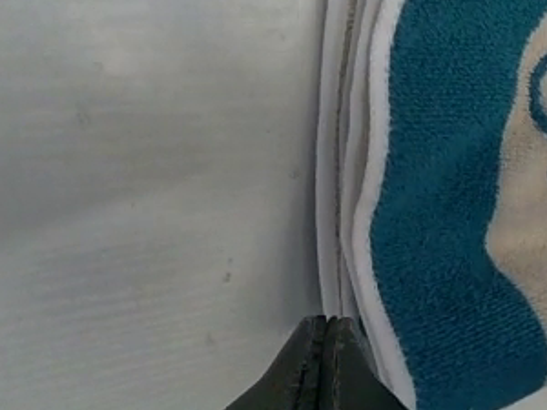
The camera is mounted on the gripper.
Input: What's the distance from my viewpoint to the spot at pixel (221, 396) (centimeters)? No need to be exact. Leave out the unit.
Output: 23
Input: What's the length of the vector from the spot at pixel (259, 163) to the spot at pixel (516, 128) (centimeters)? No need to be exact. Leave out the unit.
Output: 8
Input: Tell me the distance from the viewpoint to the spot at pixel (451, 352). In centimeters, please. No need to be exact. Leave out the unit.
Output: 19
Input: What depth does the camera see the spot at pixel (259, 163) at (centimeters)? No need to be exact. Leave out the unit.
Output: 20
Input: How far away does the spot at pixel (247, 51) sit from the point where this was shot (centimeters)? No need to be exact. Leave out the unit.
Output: 18
